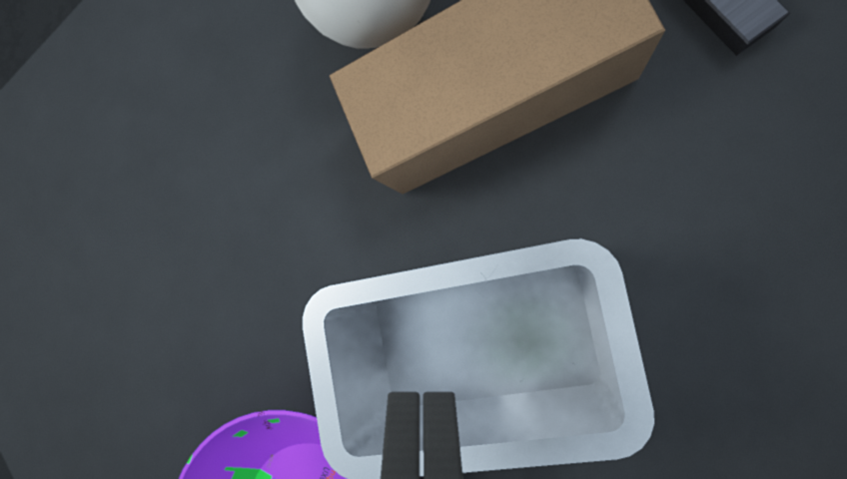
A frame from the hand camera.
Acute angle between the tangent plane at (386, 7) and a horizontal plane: 70 deg
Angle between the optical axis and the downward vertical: 14 deg
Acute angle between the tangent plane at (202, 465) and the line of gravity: 32 deg
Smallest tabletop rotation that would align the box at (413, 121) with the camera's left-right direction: 24 deg
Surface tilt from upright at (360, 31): 11 deg
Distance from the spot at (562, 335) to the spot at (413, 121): 11.1 centimetres
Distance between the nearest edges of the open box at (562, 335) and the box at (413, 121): 4.1 centimetres
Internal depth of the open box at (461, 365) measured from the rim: 5.7 centimetres
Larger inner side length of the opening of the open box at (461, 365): 9.4 centimetres
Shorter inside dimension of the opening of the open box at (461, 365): 5.2 centimetres
